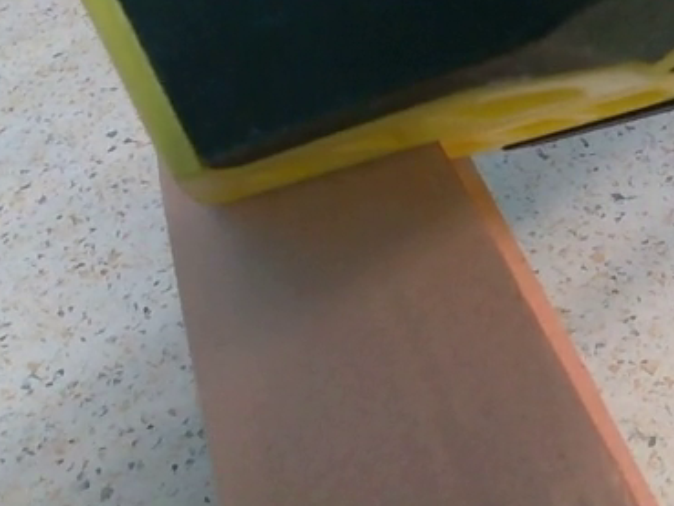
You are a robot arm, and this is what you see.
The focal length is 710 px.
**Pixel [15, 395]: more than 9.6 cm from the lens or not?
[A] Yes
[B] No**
A

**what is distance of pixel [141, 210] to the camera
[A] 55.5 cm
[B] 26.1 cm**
B

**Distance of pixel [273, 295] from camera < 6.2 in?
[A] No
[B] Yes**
B

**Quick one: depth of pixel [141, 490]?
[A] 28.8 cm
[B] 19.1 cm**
B

